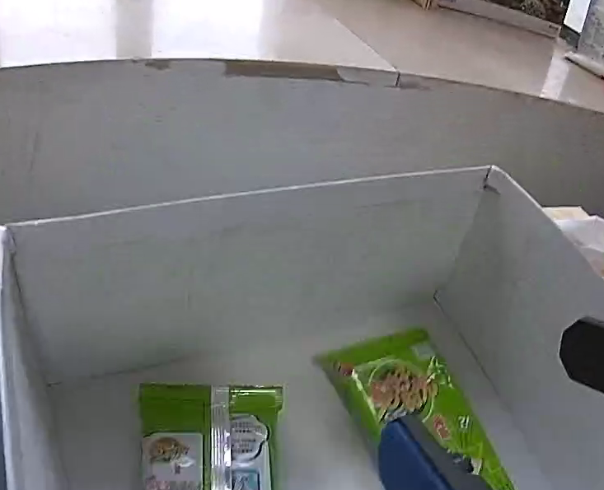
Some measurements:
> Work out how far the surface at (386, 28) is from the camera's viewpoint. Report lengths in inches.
19.4 inches
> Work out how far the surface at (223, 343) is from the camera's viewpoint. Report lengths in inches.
11.5 inches
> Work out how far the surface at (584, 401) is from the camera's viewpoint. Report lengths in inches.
10.1 inches
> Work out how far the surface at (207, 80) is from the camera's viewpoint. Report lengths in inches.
13.3 inches
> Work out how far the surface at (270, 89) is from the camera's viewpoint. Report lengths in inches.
14.1 inches
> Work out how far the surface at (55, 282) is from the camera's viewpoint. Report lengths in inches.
8.3 inches
